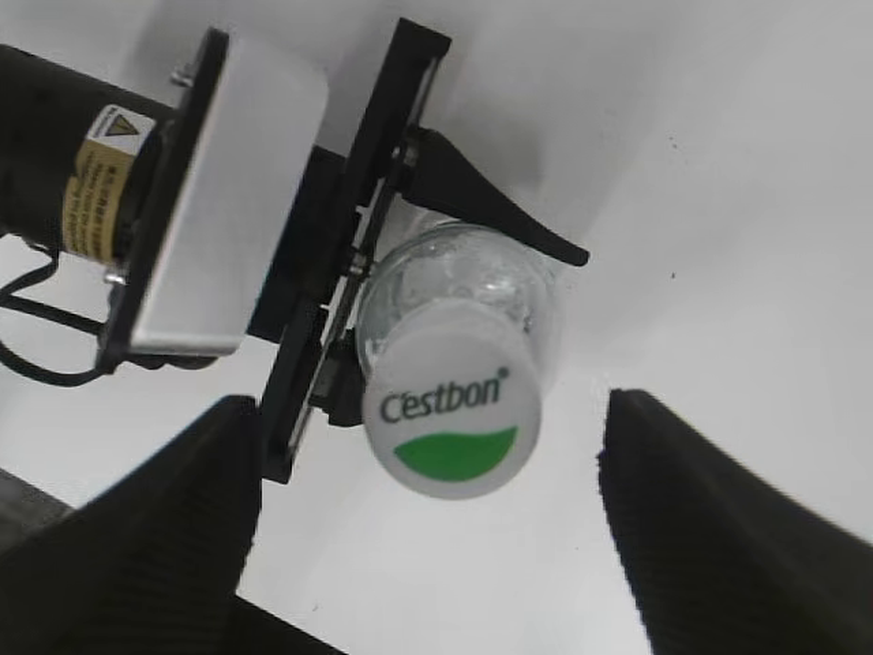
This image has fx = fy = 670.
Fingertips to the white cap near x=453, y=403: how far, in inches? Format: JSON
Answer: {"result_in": 0.5}
